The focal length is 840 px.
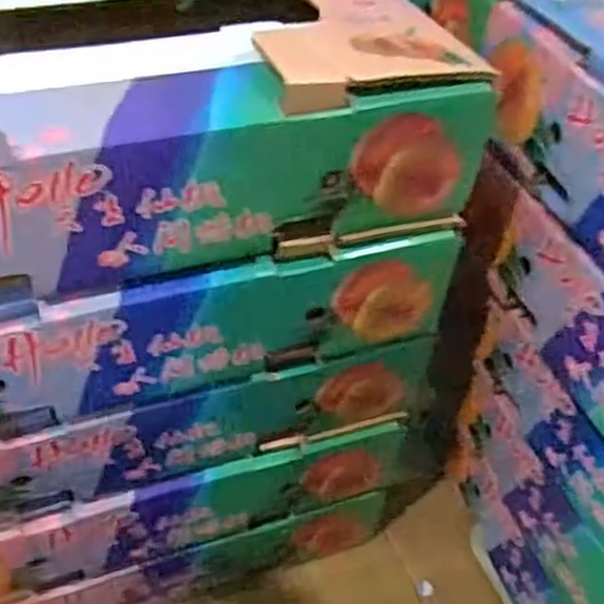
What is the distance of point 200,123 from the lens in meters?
0.410

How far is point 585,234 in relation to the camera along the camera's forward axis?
0.528m

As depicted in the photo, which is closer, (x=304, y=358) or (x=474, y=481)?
(x=304, y=358)

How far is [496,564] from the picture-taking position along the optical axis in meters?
0.792

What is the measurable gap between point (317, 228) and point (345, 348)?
4.52 inches

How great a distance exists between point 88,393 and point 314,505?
0.284 metres

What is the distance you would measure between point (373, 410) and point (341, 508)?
0.441 ft

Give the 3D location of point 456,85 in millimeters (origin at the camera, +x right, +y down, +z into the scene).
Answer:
(83, -117, 463)

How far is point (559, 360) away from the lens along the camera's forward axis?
580 mm

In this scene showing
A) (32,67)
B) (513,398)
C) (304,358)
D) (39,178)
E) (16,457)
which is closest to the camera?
(39,178)

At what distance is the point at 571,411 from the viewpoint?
596mm

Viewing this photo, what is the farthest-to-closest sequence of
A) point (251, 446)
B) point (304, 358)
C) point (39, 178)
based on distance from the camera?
point (251, 446) > point (304, 358) > point (39, 178)

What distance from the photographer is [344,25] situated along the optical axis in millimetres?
488

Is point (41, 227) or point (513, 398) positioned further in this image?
point (513, 398)

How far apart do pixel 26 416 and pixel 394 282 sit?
0.244m

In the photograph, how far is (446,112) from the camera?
18.27 inches

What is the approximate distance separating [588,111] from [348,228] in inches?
6.06

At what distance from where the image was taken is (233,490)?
0.649m

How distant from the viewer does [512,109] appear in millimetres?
572

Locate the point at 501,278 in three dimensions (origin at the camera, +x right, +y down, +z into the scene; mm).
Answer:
(147, -16, 629)

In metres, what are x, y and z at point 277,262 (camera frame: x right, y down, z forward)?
(-0.015, -0.023, 0.492)

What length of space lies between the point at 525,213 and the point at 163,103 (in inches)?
11.12

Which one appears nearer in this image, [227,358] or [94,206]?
[94,206]
